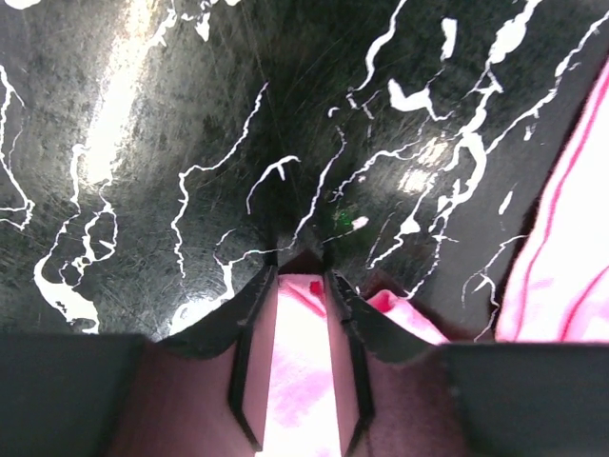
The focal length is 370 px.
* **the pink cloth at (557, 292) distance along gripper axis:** 6 mm
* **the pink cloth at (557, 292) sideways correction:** Right: 116 mm
